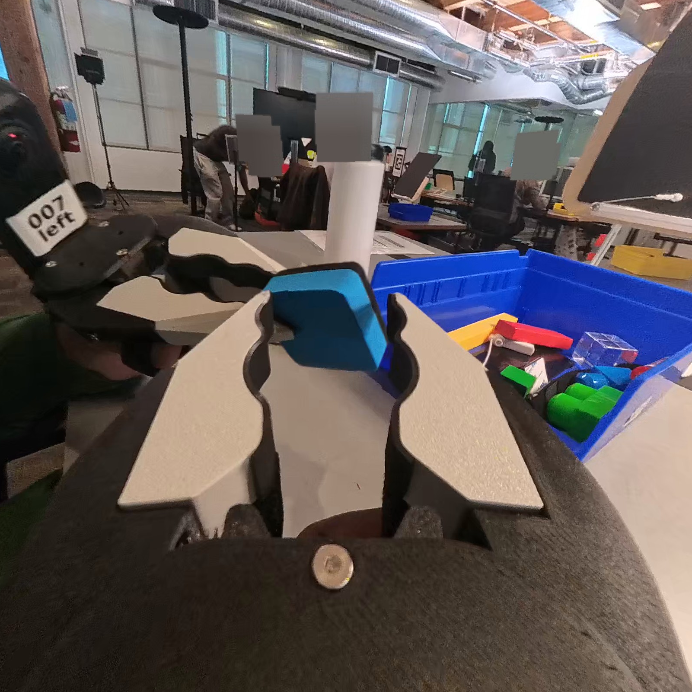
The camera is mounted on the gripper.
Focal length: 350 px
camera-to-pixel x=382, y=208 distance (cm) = 302.6
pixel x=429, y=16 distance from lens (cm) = 453.8
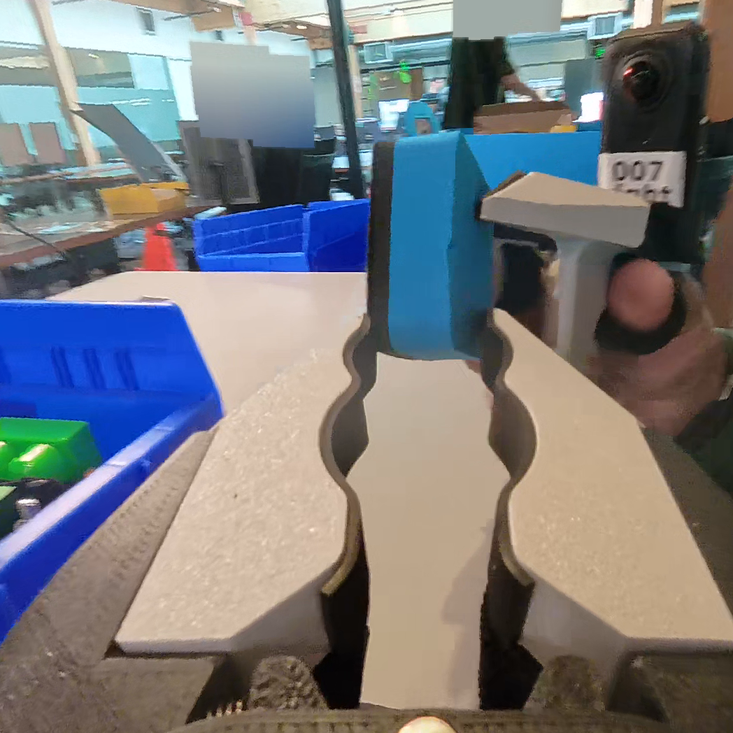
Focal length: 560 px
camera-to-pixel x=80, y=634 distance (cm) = 6.8
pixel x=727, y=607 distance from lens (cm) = 6.1
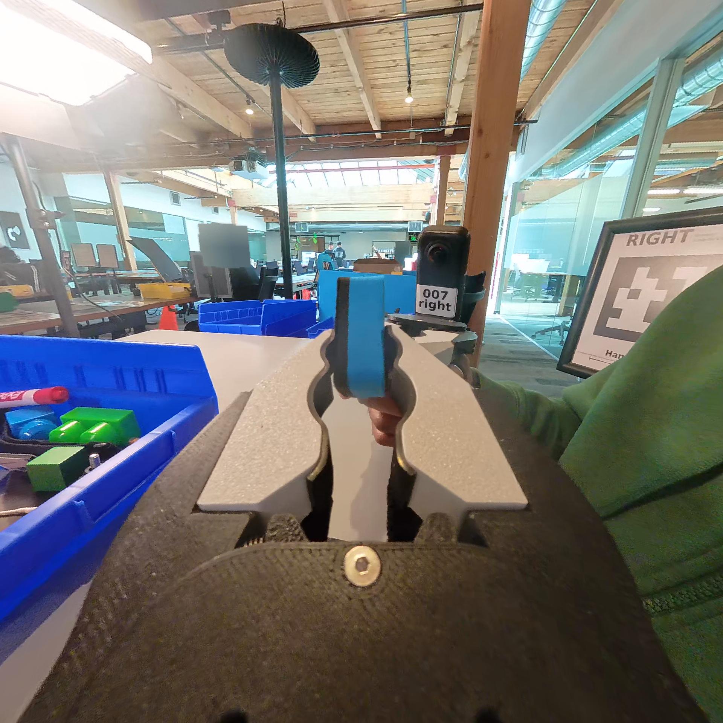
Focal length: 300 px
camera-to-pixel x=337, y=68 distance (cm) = 389.0
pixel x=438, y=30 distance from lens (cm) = 327.0
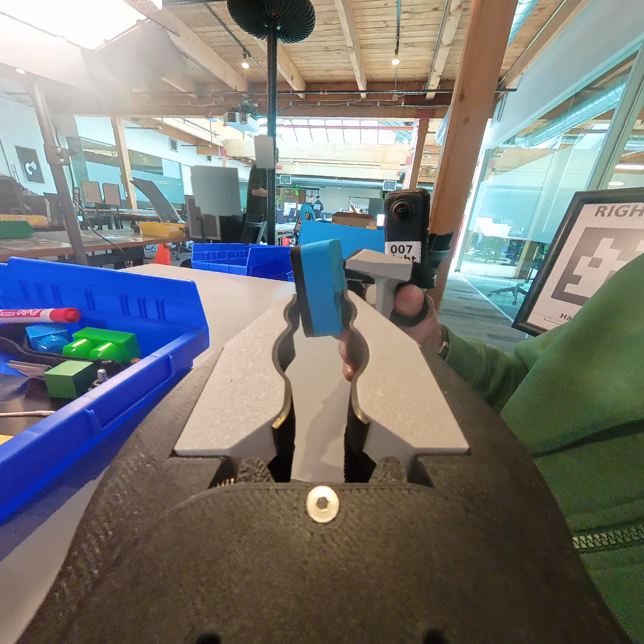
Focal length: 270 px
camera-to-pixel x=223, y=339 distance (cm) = 39.1
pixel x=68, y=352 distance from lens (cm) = 28.6
